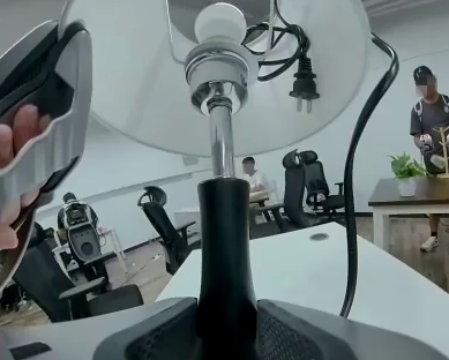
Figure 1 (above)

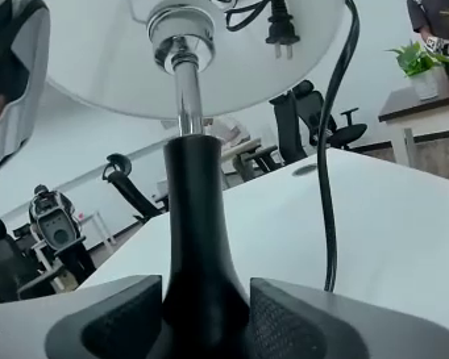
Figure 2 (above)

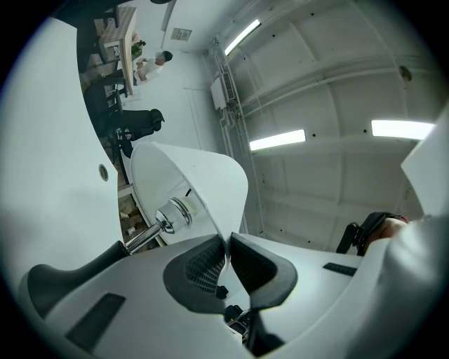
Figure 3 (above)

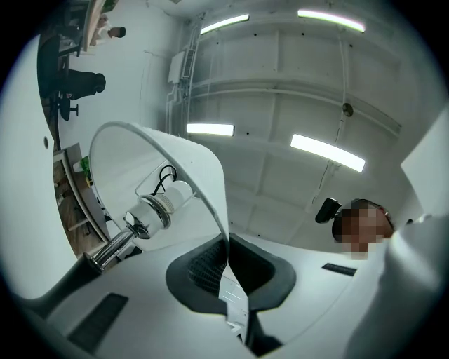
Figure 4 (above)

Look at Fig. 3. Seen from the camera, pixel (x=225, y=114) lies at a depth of 275 cm.
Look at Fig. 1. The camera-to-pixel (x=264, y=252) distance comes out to 54 cm.
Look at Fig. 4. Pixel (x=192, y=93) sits 262 cm from the camera.
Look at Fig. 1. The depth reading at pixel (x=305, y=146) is 306 cm.
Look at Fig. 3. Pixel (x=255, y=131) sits 300 cm from the camera.
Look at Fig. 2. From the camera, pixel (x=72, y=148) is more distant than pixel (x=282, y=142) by 196 cm.
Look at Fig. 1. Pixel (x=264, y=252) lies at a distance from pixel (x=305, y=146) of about 299 cm.
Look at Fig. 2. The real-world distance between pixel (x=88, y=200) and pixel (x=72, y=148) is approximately 119 cm.
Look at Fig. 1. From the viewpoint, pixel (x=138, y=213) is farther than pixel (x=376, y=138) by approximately 207 cm.
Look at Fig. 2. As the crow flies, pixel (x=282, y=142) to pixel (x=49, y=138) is 454 cm.
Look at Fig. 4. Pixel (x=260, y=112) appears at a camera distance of 218 cm.
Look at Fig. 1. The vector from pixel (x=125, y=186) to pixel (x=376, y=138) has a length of 513 cm.
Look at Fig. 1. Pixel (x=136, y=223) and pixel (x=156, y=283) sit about 248 cm from each other.
